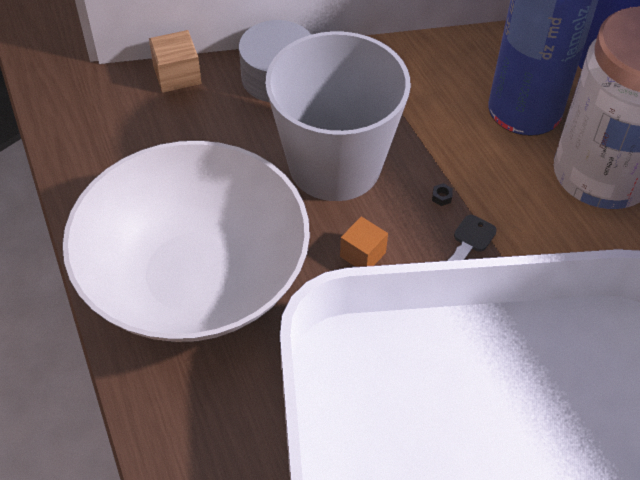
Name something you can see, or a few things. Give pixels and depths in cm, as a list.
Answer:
- key (472, 236): 62.6 cm
- block (175, 61): 68.3 cm

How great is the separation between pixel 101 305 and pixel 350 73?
0.741 feet

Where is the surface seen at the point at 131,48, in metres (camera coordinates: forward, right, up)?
(0.713, -0.139, 0.141)

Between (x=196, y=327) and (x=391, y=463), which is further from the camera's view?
(x=196, y=327)

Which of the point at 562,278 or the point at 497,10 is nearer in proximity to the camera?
the point at 562,278

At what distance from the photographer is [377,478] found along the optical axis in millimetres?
528

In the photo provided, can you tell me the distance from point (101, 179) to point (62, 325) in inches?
38.85

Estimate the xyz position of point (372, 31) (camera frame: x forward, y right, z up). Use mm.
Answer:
(739, 40, 160)

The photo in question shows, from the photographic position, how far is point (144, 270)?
60.7 cm

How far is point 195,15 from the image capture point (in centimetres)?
69.8

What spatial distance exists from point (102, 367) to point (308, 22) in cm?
30.6

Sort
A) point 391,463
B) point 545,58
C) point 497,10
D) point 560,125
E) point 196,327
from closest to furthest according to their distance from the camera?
point 391,463 → point 196,327 → point 545,58 → point 560,125 → point 497,10

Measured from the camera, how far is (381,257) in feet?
2.032

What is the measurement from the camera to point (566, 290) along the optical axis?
1.940 ft

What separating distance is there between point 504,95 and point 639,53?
120 mm

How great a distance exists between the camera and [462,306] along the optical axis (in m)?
0.594

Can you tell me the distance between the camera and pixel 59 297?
156.1cm

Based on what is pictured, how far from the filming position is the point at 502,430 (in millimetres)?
545
